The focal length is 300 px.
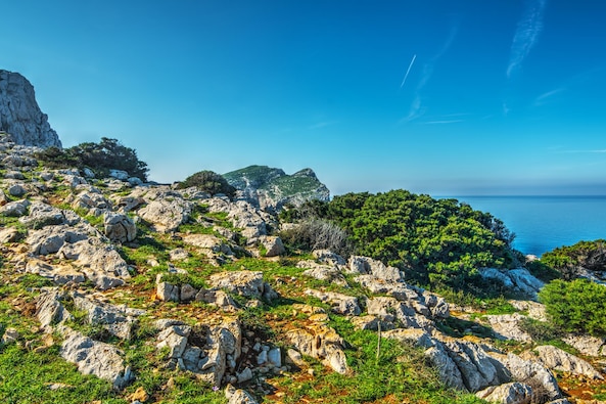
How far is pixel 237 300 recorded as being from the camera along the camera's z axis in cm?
962

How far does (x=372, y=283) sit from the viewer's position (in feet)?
44.8

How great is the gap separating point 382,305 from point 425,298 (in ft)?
15.1

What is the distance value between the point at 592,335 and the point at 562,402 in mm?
11174

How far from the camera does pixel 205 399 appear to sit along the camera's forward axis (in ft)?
18.0

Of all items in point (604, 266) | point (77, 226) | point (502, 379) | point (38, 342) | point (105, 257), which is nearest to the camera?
point (38, 342)

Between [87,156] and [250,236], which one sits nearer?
[250,236]

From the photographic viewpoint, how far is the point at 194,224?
18.4 m

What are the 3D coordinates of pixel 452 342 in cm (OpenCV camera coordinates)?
(446, 420, 887)

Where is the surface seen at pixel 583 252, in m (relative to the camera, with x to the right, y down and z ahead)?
(27.37, 4.93, 29.06)

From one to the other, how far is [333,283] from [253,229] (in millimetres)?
7268

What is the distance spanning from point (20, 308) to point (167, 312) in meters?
3.49

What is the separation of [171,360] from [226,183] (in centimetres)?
2786

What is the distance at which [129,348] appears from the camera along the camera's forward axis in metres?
6.56

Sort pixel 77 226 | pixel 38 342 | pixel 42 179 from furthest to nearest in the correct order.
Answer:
pixel 42 179
pixel 77 226
pixel 38 342

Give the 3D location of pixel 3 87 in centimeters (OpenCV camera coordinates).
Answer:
(-5339, -2034, 5359)

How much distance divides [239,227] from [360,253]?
9513 millimetres

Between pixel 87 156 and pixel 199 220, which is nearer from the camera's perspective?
pixel 199 220

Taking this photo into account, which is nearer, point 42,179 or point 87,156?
point 42,179

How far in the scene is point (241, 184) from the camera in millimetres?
62884

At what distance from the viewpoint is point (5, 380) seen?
17.4ft

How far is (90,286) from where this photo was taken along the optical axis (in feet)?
31.6

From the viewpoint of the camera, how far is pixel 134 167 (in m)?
37.2
